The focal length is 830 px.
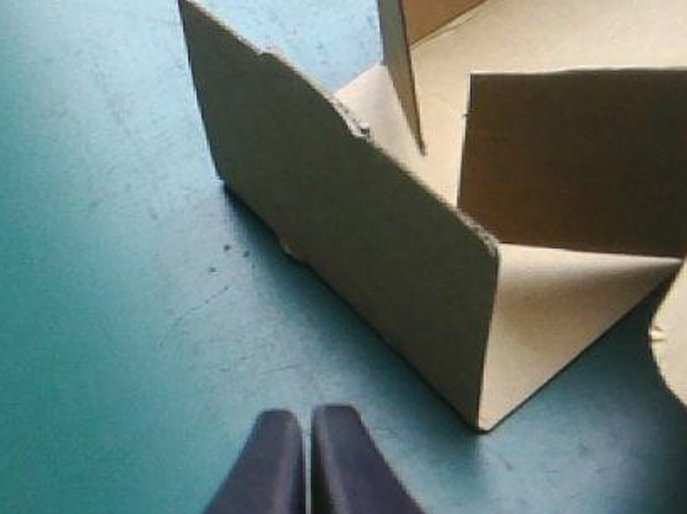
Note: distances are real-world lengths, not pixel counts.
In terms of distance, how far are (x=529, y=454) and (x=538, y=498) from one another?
0.051ft

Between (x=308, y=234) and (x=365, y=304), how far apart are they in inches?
1.49

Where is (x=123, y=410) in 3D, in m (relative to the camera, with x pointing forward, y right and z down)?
(0.322, -0.086, 0.060)

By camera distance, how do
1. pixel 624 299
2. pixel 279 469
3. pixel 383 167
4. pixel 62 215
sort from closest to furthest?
1. pixel 279 469
2. pixel 383 167
3. pixel 624 299
4. pixel 62 215

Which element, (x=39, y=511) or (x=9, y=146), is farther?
(x=9, y=146)

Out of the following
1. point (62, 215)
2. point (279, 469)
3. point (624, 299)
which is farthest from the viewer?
point (62, 215)

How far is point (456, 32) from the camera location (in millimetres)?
441

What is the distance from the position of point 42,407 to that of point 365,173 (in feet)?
0.546

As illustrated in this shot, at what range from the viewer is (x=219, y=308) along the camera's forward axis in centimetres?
34.9

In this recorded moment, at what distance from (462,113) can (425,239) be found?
0.163 m

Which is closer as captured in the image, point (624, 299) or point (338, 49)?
point (624, 299)

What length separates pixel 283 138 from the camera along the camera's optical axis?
306mm

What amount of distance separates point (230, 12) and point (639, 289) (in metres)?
0.284

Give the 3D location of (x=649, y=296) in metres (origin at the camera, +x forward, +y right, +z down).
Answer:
(0.325, 0.116, 0.015)

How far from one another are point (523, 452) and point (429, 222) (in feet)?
0.316

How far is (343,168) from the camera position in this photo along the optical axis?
27.8cm

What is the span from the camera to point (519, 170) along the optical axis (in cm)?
31.4

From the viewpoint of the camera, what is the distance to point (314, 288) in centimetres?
34.8

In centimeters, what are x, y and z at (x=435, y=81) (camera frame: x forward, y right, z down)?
(42.0, 4.6, -8.8)

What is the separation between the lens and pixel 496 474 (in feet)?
0.944

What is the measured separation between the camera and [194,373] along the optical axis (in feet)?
1.080

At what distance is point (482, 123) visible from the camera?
0.991 ft

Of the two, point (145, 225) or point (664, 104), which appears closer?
point (664, 104)
